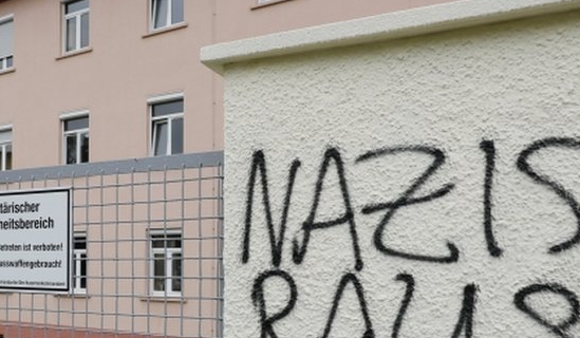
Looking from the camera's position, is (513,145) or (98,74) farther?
(98,74)

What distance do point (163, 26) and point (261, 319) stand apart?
1255 cm

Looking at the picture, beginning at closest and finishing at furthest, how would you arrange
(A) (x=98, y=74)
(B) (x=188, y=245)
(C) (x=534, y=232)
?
(C) (x=534, y=232) < (B) (x=188, y=245) < (A) (x=98, y=74)

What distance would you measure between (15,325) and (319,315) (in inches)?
65.6

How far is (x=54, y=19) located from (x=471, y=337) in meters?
15.4

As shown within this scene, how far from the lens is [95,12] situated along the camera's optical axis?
15.0 m

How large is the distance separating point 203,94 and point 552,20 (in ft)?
37.4

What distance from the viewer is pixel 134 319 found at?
266cm

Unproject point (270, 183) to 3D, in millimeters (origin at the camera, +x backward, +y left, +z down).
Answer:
(-2320, 63, 47)

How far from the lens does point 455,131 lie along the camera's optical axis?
6.92 feet

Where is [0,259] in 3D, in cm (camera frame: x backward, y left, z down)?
(-298, 126, 39)

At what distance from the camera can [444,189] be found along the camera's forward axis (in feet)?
6.87

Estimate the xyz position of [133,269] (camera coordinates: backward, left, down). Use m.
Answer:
(-2.61, 0.59, 0.38)

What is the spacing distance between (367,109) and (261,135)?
1.18 ft

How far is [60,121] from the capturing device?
15.2 metres

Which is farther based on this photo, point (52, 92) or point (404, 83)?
point (52, 92)

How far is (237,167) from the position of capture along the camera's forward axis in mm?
2381

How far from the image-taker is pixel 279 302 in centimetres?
226

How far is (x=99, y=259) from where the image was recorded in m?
2.78

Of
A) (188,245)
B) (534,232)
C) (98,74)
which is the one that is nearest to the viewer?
(534,232)

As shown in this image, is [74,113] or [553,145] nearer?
[553,145]

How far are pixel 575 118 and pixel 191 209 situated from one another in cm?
166

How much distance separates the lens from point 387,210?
215cm
